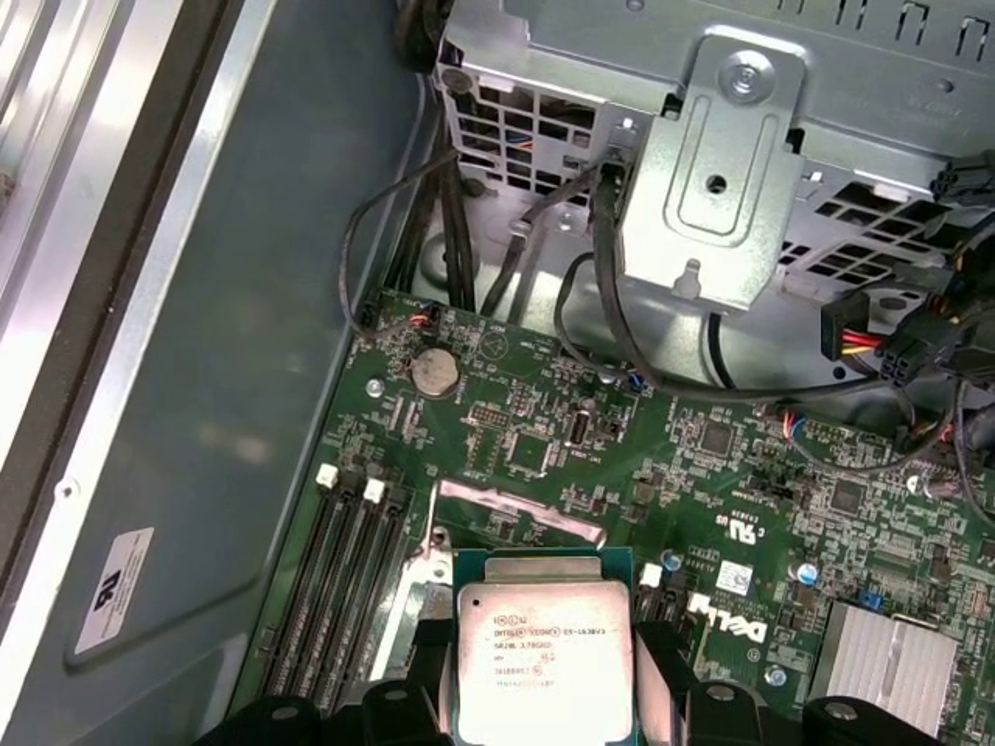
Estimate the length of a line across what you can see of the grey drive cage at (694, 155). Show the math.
Actual span ≈ 17.7 cm
Edges: (462, 155), (963, 155)
Span in pixels = 963 - 462 = 501 px
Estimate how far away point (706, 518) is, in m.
0.258
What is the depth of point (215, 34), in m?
0.127
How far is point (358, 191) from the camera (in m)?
0.233
